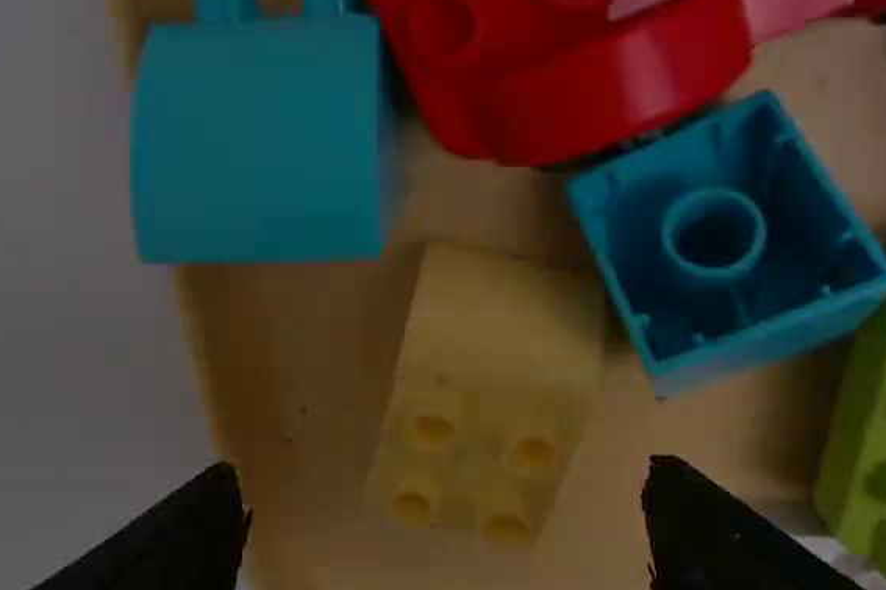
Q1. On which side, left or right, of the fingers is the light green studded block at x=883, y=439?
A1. right

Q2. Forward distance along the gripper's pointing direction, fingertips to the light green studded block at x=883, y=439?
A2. 0.005 m

